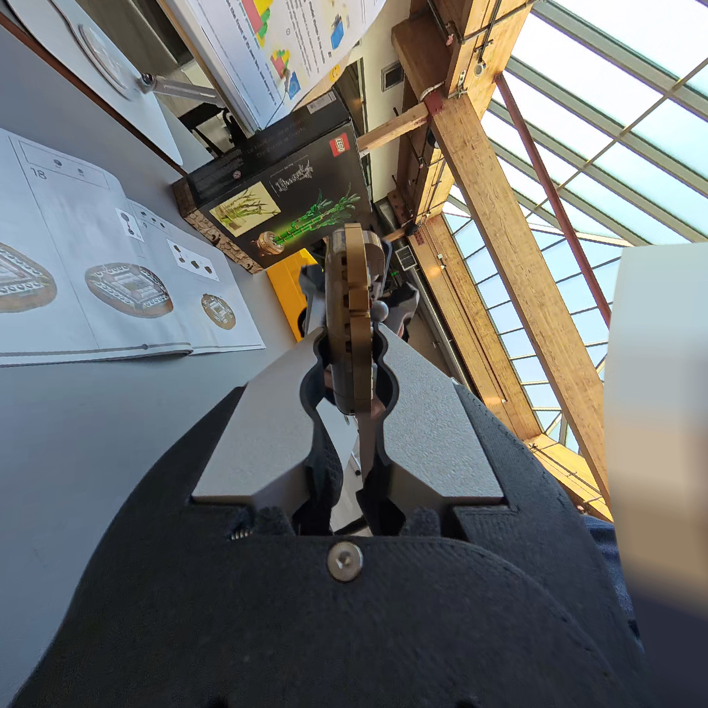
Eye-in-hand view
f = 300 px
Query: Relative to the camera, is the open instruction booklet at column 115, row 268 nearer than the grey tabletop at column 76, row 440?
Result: no
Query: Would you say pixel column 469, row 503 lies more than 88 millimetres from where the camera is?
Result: no
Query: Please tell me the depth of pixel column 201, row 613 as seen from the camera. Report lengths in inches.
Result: around 1.8 inches
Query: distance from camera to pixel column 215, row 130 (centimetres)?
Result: around 361.6 centimetres
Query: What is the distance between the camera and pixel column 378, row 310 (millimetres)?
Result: around 245 millimetres
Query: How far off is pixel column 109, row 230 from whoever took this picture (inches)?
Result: around 9.8 inches
